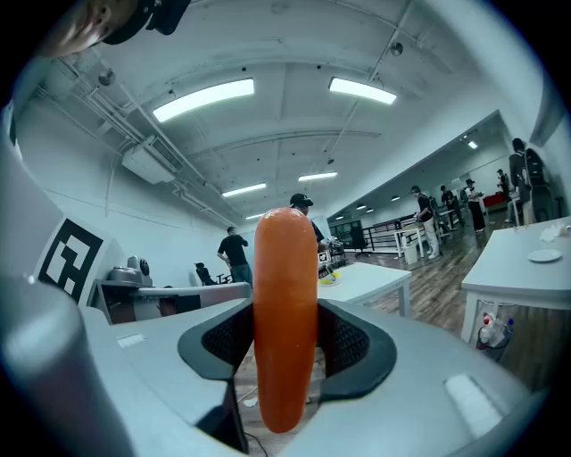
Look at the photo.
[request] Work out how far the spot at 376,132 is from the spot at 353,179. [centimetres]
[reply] 180.1 cm
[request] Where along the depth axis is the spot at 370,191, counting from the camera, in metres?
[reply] 3.639 m
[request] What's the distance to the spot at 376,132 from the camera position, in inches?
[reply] 101.4 in
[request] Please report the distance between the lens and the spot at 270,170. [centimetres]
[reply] 379.7 cm
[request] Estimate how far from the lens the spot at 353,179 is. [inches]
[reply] 166.4 in
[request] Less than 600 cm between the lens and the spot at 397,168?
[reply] yes
